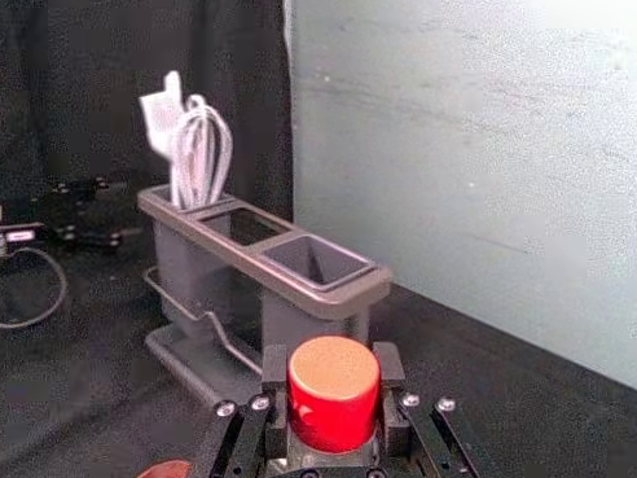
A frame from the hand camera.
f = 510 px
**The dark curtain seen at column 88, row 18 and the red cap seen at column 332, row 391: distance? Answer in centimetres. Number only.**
89.5

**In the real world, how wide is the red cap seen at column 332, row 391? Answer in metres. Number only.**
0.025

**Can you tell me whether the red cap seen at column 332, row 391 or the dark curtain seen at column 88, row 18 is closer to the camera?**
red cap

